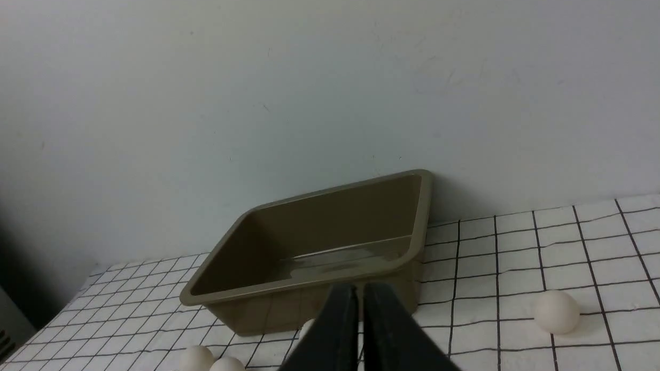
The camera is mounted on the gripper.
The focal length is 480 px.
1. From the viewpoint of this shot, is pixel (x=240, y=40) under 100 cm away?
Yes
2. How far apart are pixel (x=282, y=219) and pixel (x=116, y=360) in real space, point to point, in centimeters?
30.6 cm
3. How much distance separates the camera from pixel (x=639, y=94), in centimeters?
52.7 cm
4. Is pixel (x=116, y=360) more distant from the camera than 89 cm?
No
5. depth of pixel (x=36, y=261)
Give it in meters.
1.136 m
